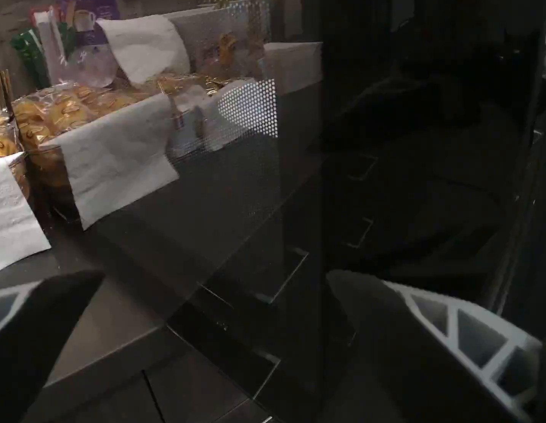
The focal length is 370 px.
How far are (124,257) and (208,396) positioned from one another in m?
0.17

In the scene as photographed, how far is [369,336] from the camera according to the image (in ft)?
0.34

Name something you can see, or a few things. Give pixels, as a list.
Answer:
- door [392,92]

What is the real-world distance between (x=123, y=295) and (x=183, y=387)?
0.373ft

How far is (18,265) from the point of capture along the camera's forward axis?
1.177 feet

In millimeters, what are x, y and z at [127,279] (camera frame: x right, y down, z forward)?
(-137, 68, 345)

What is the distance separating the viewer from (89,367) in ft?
0.89

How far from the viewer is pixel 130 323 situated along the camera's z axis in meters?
0.30

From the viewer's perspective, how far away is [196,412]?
0.39m

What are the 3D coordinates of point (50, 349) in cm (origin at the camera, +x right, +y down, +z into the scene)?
(-5.4, 3.5, 8.3)

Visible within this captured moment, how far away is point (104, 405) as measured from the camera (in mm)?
303

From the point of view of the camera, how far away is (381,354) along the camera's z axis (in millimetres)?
99

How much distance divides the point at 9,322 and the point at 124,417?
31.7cm

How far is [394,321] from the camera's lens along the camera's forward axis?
94 mm
